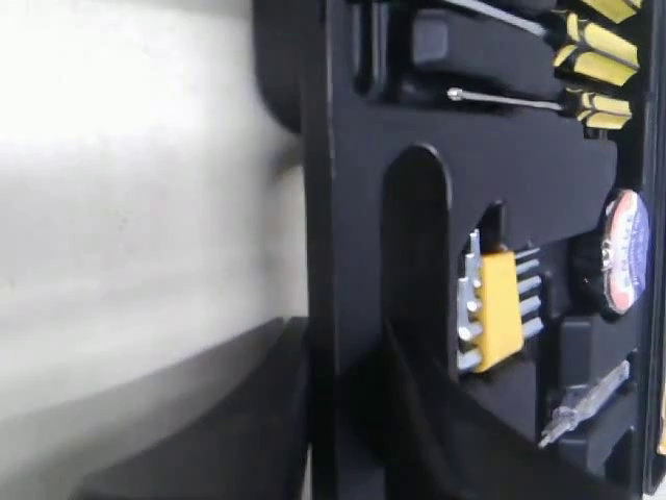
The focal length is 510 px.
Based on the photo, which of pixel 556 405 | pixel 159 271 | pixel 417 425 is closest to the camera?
pixel 417 425

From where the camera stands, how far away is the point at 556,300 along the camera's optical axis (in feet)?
0.66

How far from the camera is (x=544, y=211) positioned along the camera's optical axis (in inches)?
6.33

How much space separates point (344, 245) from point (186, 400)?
0.151 ft

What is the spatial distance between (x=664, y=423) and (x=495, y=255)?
197mm

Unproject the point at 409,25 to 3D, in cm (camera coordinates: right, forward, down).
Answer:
(1.7, 11.5, -4.5)

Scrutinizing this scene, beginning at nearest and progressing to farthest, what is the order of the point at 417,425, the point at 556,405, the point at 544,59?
the point at 417,425 < the point at 544,59 < the point at 556,405

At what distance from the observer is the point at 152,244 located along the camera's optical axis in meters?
0.10

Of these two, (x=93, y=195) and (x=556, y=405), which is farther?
(x=556, y=405)

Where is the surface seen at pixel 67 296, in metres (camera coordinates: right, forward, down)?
(-0.045, 0.088, 0.011)

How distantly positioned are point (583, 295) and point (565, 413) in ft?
0.15

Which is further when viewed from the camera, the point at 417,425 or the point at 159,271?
the point at 159,271

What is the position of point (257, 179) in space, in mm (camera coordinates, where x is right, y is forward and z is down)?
(-17, 115, -11)

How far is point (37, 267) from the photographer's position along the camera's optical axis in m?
0.09

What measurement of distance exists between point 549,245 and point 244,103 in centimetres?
13.3

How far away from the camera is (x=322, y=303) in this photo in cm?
9.8

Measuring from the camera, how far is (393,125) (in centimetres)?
10.6

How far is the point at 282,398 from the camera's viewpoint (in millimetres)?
81

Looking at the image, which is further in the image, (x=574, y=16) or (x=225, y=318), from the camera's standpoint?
(x=574, y=16)

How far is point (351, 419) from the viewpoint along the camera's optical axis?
0.10 meters

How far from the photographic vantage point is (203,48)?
104 mm

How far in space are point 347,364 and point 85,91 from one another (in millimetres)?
68

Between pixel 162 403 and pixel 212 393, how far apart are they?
11mm
